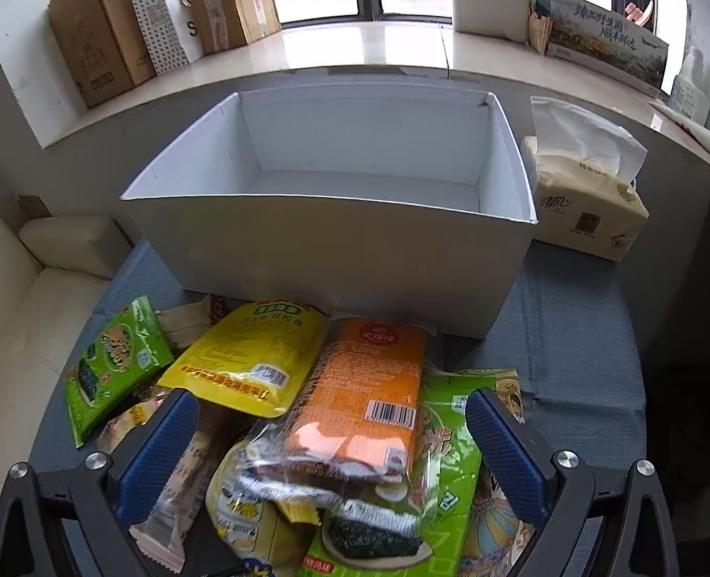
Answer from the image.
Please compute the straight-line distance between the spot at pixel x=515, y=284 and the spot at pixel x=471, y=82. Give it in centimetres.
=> 23.0 cm
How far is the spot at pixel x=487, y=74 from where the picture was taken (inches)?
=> 11.1 in
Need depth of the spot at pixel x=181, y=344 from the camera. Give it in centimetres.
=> 23.7 cm
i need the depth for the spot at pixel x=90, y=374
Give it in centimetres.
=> 21.4 cm
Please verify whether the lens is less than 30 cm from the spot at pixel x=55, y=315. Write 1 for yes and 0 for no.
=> 0
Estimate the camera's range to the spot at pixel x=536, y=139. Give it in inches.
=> 9.8 in
